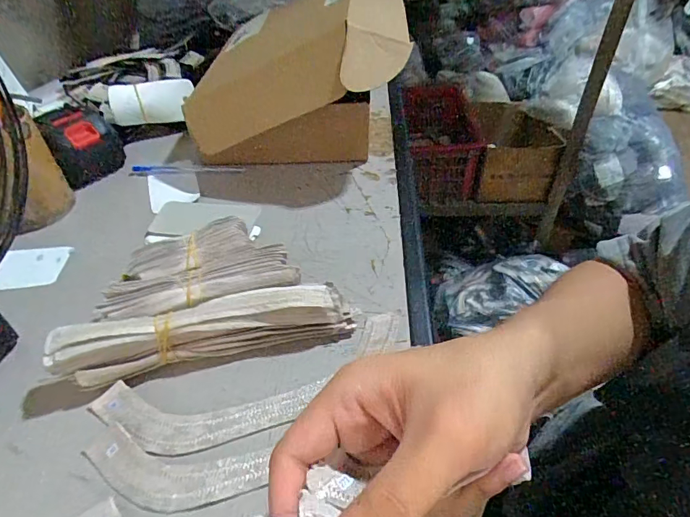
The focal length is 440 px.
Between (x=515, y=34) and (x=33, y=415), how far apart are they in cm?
223.2

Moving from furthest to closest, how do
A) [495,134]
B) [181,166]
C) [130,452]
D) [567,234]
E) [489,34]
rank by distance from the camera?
[489,34]
[567,234]
[495,134]
[181,166]
[130,452]

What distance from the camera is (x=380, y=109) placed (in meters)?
0.614

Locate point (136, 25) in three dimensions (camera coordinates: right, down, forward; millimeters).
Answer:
(-366, -410, 766)

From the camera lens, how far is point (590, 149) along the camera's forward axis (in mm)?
1139

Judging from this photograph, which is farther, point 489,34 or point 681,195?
point 489,34

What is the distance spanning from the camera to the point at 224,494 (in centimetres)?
25.1

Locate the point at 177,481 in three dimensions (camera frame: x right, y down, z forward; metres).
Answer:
(-0.098, 0.130, 0.255)

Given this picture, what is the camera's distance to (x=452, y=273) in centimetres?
117.8

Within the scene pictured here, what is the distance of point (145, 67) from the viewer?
62.1cm

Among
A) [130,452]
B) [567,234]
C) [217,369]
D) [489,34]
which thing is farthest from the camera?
[489,34]

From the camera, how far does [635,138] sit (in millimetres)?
1144

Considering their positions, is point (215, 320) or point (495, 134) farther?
point (495, 134)

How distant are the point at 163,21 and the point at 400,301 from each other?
673 mm

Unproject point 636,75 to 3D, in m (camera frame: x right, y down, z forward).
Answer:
(1.241, -0.780, 1.857)

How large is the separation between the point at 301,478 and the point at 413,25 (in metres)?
1.060

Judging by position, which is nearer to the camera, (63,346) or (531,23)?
(63,346)

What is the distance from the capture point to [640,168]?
1.166 metres

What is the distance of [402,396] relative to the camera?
7.31 inches

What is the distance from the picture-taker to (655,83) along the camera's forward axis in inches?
70.85

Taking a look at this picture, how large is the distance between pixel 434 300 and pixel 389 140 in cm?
61.2

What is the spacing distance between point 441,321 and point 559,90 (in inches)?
25.96

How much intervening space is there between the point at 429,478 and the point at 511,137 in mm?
1084
